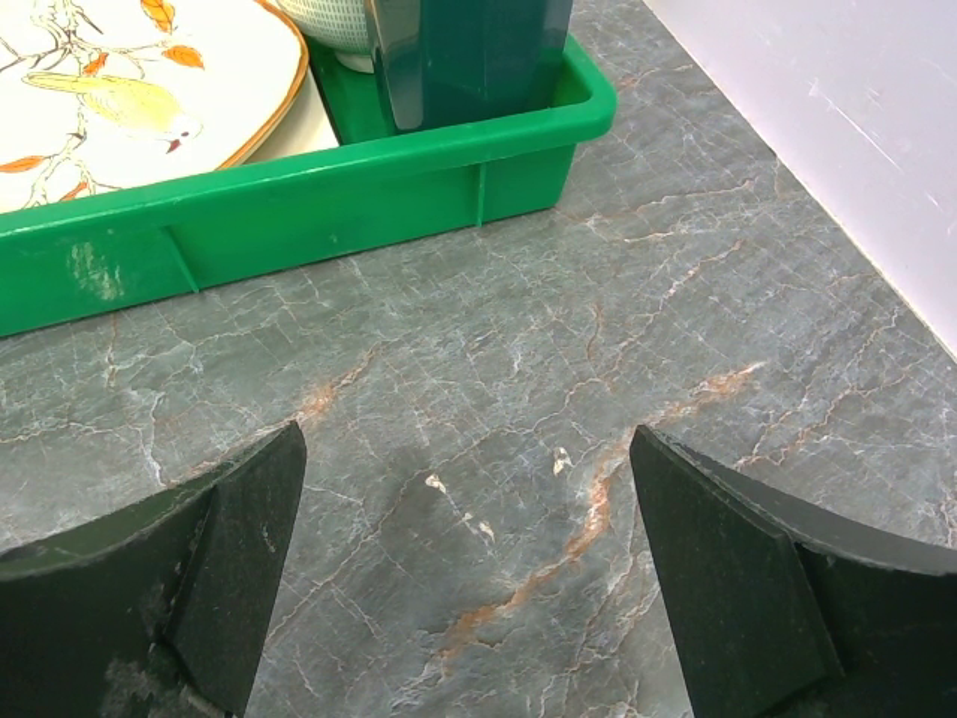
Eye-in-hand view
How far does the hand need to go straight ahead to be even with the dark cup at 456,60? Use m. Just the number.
0.146
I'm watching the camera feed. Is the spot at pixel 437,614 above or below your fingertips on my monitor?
below
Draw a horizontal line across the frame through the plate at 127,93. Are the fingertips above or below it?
below
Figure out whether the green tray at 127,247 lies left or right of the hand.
left
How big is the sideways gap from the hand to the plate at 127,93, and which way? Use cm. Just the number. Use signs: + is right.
-16.9
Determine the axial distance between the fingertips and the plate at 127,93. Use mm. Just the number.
206
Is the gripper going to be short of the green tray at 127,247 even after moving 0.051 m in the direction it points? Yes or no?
yes
